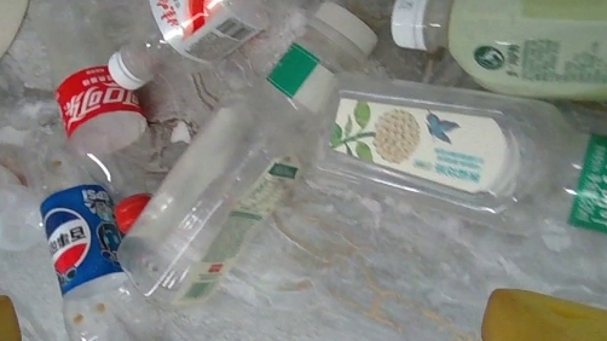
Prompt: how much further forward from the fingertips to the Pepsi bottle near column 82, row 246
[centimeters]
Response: 21.6 cm in the pointing direction.

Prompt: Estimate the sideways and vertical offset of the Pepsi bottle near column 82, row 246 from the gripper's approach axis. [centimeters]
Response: In the tool frame, pointing the fingers straight at the Pepsi bottle near column 82, row 246 calls for a shift of 12.4 cm to the left and 15.3 cm down.

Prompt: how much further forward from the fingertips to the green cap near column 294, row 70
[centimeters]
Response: 18.8 cm in the pointing direction.

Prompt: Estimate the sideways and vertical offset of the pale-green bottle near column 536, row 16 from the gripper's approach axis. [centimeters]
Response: In the end effector's frame, pointing the fingers straight at the pale-green bottle near column 536, row 16 calls for a shift of 11.3 cm to the right and 3.7 cm up.

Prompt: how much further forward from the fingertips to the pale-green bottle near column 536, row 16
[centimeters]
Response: 11.6 cm in the pointing direction.

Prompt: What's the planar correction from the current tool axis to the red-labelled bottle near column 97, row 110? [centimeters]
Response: Move the gripper 11.2 cm to the left and 6.1 cm down.

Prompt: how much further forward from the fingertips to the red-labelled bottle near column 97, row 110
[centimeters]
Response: 26.0 cm in the pointing direction.

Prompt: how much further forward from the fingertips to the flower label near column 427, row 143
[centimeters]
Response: 11.7 cm in the pointing direction.

